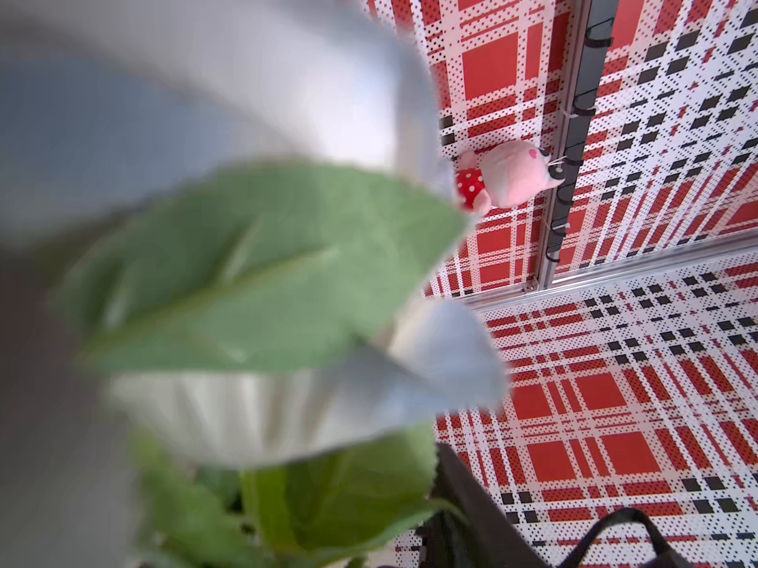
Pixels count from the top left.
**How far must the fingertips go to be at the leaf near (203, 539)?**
4.4 cm

